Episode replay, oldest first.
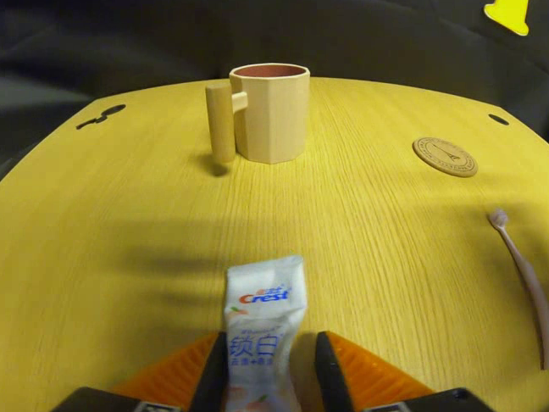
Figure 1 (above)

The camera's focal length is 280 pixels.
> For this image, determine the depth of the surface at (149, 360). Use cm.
Roughly 12.6 centimetres.
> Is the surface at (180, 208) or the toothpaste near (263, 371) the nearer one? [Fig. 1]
The toothpaste near (263, 371) is in front.
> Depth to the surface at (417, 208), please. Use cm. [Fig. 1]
22.2 centimetres or so.
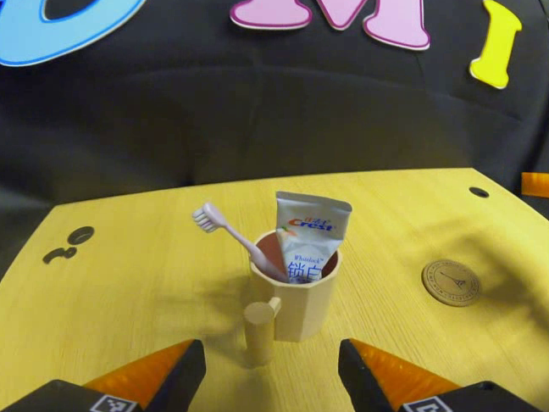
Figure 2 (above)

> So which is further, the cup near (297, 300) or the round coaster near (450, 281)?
I'd go with the round coaster.
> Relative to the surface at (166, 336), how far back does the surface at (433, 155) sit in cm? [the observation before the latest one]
My estimate is 15.0 centimetres.
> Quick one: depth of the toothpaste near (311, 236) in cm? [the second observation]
I'd estimate 17.7 centimetres.
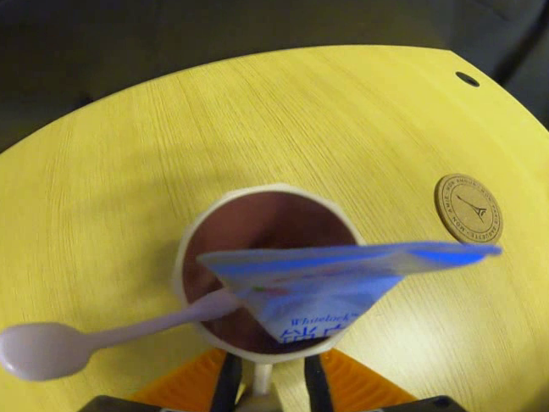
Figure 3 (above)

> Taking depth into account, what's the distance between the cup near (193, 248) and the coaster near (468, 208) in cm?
About 26.0 centimetres apart.
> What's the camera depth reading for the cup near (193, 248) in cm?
Around 10.0 centimetres.
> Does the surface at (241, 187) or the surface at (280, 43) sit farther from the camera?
The surface at (280, 43) is further away.
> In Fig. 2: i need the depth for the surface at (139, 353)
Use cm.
It's roughly 20.7 centimetres from the lens.
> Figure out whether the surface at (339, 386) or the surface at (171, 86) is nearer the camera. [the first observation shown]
That's the surface at (339, 386).
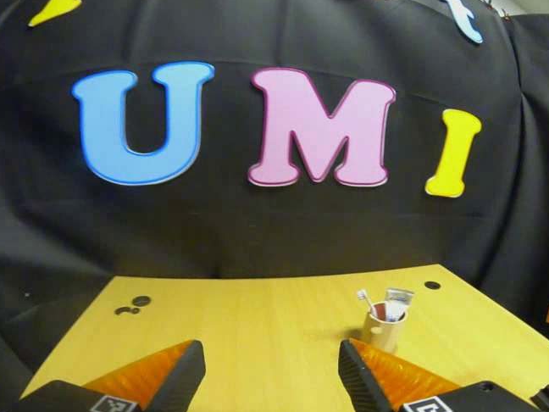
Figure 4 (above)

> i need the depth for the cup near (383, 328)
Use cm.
Approximately 39.7 centimetres.
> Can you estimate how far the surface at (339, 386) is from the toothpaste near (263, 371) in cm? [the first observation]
It comes to 3.9 centimetres.
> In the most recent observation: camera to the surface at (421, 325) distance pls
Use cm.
The surface at (421, 325) sits about 50.4 centimetres away.
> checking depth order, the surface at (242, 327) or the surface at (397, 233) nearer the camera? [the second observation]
The surface at (242, 327), it seems.
